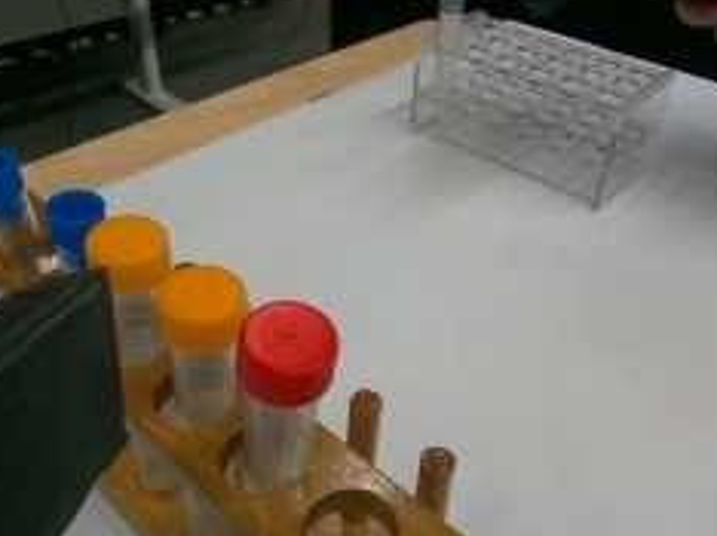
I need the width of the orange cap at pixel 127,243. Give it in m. 0.020 m
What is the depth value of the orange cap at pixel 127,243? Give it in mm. 171 mm
